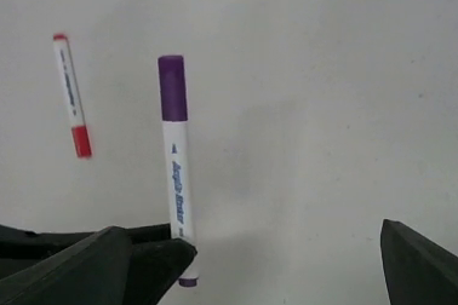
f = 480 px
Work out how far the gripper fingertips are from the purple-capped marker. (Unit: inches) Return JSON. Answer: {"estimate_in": 4.0}
